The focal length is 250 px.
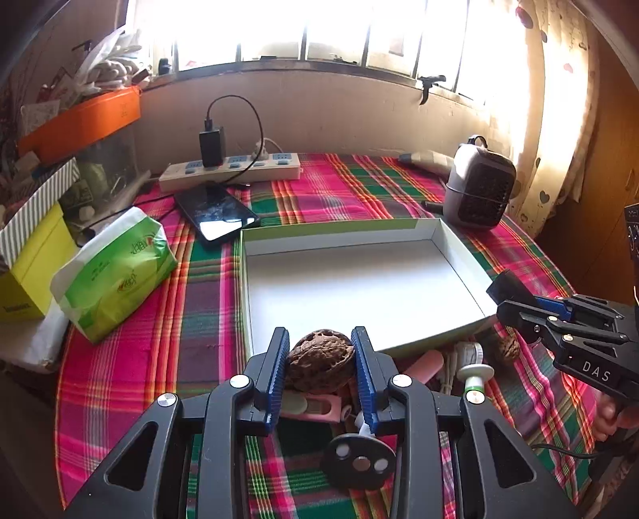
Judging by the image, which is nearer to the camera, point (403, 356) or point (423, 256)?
point (403, 356)

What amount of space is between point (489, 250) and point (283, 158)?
0.38m

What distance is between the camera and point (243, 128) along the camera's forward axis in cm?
45.7

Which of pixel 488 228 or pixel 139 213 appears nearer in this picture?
pixel 139 213

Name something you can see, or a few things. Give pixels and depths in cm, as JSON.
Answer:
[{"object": "white tray", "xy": [455, 255], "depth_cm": 26.4}, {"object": "plaid tablecloth", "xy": [199, 304], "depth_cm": 21.0}, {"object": "brown walnut", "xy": [320, 359], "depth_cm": 10.1}]

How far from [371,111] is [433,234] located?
382 millimetres

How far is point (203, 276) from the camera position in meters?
0.23

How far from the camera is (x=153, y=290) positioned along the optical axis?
0.21 meters

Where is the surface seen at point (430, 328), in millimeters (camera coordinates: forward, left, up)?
(210, -104, -53)

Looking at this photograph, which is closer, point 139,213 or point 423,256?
point 139,213

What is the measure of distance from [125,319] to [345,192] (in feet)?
1.17

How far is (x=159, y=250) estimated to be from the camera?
0.20 metres

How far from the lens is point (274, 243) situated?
0.25 meters

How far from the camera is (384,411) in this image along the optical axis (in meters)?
0.07

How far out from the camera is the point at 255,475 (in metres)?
0.12

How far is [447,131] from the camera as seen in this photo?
1.777ft

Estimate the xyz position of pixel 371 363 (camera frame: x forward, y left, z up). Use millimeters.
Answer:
(89, -20, -35)

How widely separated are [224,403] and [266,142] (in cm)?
50.1
